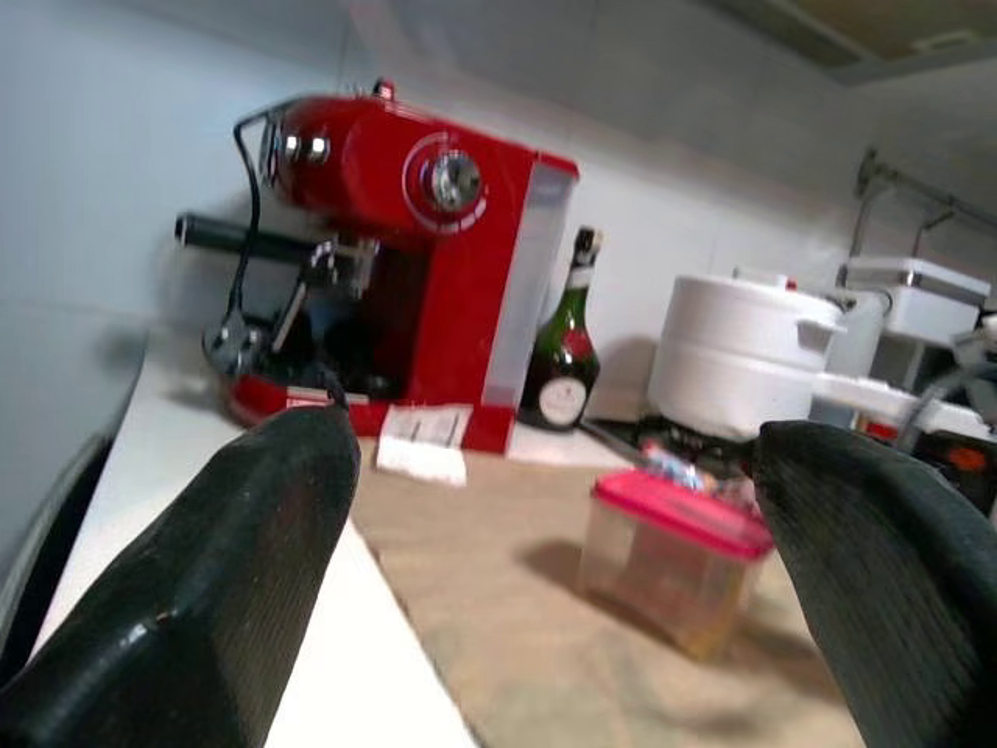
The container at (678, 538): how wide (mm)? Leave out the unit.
86
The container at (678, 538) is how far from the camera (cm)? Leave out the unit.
31.0
